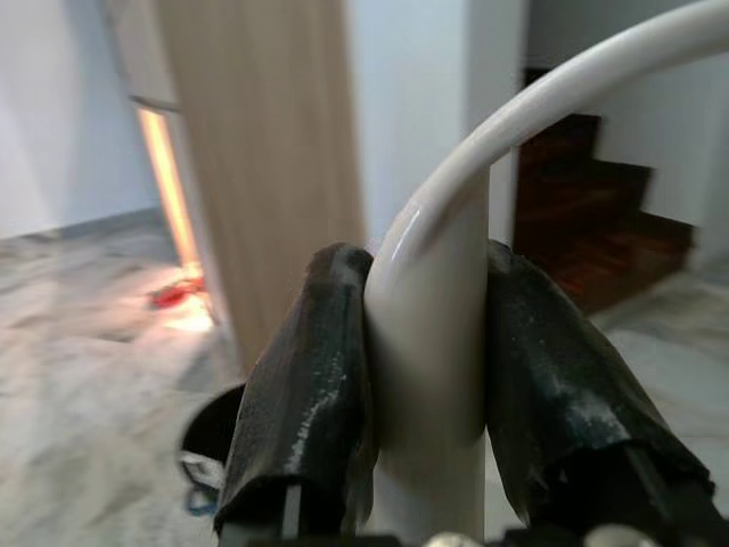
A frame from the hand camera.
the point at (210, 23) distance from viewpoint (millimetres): 1011
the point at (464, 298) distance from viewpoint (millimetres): 67
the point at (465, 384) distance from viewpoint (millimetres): 72
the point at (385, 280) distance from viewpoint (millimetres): 67
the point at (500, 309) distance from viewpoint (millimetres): 68
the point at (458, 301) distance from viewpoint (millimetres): 67
